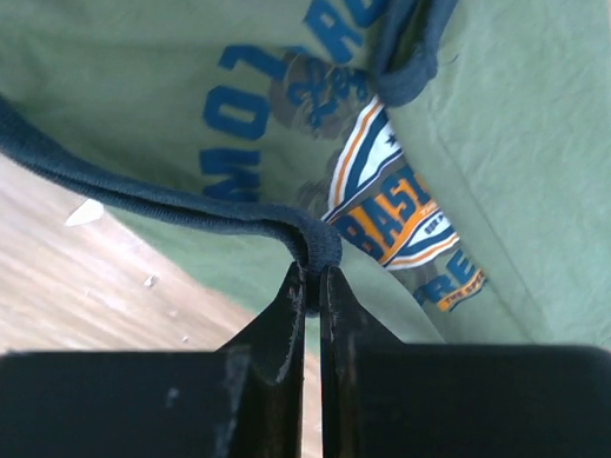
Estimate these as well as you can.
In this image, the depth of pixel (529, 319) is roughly 378 millimeters.
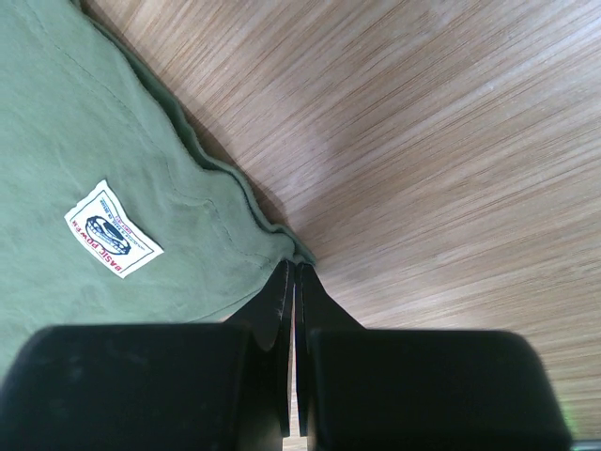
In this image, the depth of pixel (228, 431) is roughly 31 millimeters.
